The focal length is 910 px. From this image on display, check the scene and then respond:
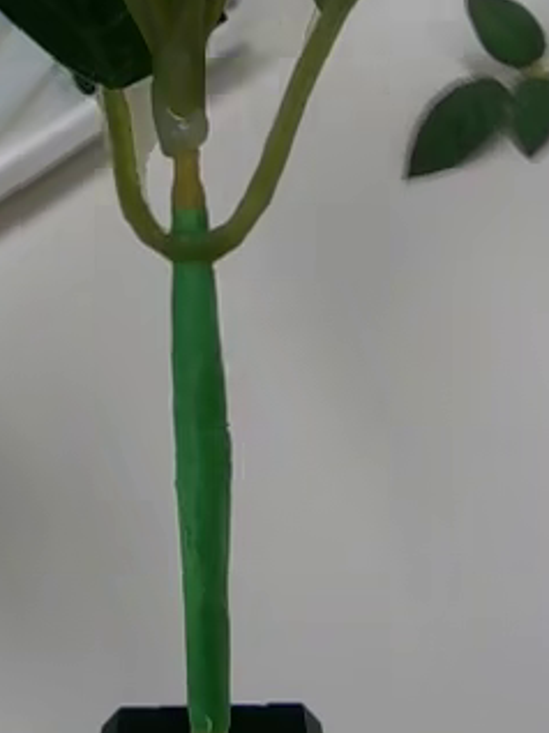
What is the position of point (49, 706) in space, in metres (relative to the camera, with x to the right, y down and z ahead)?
(-0.105, 0.158, 0.429)

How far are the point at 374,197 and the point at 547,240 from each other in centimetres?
10.3

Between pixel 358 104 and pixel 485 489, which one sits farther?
pixel 358 104

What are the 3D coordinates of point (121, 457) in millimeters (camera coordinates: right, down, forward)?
(-83, 48, 489)

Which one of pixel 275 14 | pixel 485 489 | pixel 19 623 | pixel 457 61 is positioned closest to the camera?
pixel 485 489

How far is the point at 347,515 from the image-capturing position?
0.424 metres

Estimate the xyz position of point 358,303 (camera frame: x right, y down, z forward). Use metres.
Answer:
(0.044, -0.034, 0.485)

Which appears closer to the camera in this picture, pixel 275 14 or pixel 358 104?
pixel 358 104

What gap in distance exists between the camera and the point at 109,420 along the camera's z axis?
0.506 metres

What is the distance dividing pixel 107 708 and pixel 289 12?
0.477 meters

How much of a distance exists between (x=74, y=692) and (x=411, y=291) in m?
0.255

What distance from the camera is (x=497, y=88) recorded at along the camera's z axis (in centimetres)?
50.8

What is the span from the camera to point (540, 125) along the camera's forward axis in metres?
0.496

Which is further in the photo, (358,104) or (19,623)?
(358,104)

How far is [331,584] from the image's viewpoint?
0.410 meters

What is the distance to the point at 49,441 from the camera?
0.513m

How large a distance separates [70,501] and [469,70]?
0.343 meters

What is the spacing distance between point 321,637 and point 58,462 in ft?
0.604

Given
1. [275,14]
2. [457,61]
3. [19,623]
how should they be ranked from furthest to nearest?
[275,14]
[457,61]
[19,623]

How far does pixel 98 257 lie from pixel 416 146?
21.3cm

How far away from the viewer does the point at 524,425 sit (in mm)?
416

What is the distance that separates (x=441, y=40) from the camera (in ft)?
1.862

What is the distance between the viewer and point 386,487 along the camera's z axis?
425 millimetres
